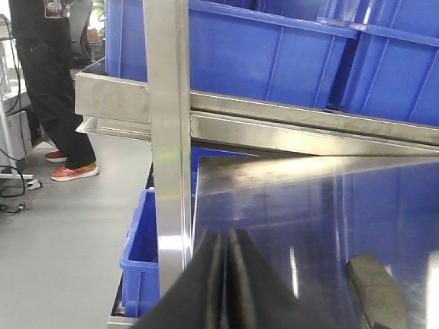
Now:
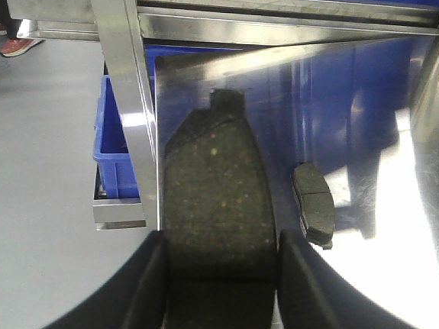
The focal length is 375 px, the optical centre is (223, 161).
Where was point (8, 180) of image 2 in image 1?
[25, 296]
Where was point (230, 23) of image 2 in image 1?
[276, 129]
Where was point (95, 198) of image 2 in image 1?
[112, 314]
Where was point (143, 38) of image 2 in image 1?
[192, 137]
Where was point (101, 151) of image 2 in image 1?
[130, 258]
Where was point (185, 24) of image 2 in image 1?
[233, 127]
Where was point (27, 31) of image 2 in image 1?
[86, 127]
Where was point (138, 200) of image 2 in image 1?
hidden
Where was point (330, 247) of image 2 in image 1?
out of view
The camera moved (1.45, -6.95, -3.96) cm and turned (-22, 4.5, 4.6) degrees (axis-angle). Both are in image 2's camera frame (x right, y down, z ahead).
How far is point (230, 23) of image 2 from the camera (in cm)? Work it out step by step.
Same point in image 1: (276, 129)
Lens distortion: small
Corrected for the turn = (276, 129) rotated by (22, -4.5, -4.6) degrees = (241, -32)
Shift in y = -32 - 23 = -55 px
Pixels from centre = -32 - 161 = -193 px
Depth = (focal length · move down - pixels from centre · move ahead) / shift = (375 · (-6.95) - (-193) · (-3.96)) / (-55) = (-2606.25 - 764.28) / (-55) = -3370.53 / (-55) = 61.3 cm
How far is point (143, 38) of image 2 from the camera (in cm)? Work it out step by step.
Same point in image 1: (192, 137)
Lens distortion: small
Corrected for the turn = (192, 137) rotated by (22, -4.5, -4.6) degrees = (148, -16)
Shift in y = -16 - 38 = -54 px
Pixels from centre = -16 - 161 = -177 px
Depth = (focal length · move down - pixels from centre · move ahead) / shift = (375 · (-6.95) - (-177) · (-3.96)) / (-54) = (-2606.25 - 700.92) / (-54) = -3307.17 / (-54) = 61.2 cm
